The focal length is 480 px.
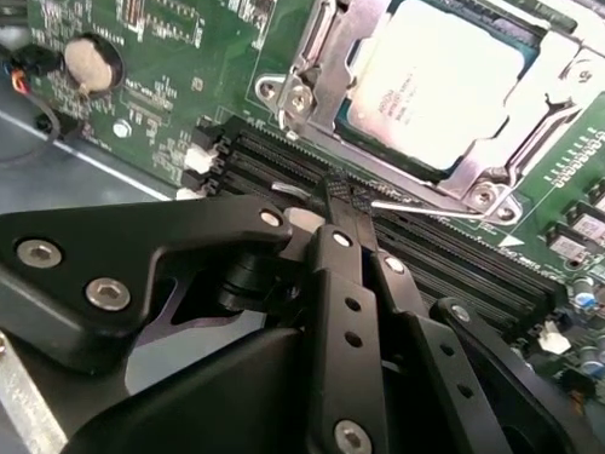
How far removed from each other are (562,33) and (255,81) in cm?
9.4

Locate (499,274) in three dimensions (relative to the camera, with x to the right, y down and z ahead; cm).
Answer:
(7.5, 1.8, 18.3)

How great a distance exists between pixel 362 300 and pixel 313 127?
0.086 m

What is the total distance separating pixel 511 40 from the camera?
131 millimetres

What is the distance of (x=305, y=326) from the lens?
0.091m

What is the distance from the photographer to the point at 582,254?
0.554ft

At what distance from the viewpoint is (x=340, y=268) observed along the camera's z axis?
0.357ft

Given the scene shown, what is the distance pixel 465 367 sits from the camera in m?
0.091

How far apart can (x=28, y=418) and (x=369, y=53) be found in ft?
0.409

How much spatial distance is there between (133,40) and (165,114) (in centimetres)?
2.9

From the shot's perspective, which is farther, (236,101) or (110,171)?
(110,171)

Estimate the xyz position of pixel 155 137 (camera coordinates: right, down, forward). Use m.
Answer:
(-0.060, -0.037, 0.197)

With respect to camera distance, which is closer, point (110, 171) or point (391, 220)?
point (391, 220)

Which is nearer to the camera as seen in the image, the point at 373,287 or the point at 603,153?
the point at 373,287

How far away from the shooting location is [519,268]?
178mm

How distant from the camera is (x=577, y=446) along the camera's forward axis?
86mm

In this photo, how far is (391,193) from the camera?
17.8 cm

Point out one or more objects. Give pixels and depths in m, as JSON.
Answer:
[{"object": "cpu", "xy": [436, 78], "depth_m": 0.141}]
